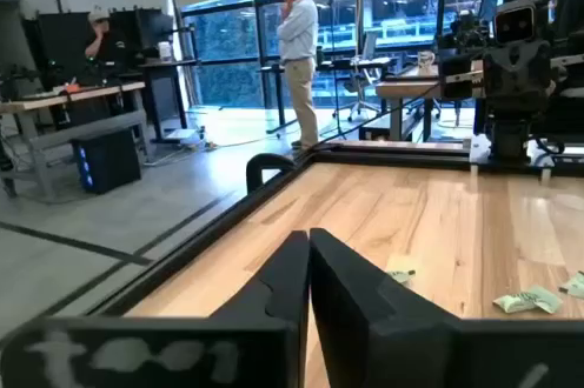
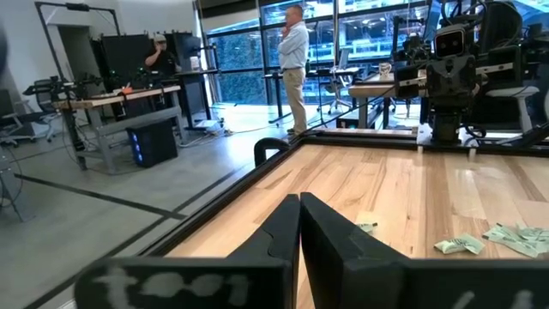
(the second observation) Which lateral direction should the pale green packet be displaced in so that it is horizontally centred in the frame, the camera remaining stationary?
left

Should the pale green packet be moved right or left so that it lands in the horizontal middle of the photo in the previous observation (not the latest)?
left

